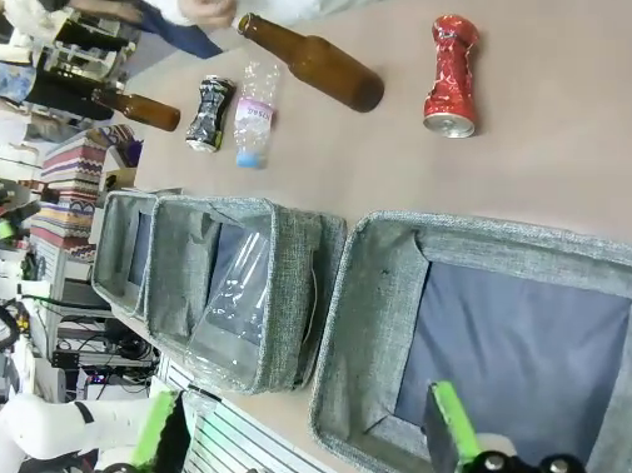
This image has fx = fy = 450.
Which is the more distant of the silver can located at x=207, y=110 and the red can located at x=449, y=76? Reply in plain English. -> Farther: the silver can
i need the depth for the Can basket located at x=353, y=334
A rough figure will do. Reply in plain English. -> Estimated at 43 cm.
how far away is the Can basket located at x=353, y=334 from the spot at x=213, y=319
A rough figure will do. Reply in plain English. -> Looks like 31 cm.
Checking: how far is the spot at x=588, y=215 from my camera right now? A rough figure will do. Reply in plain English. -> Estimated at 34 cm.
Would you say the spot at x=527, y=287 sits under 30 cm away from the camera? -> No
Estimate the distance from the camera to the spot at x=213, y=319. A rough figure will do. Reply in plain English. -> Maybe 67 cm.
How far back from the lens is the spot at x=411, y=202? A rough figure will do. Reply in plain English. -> Somewhere near 48 cm.
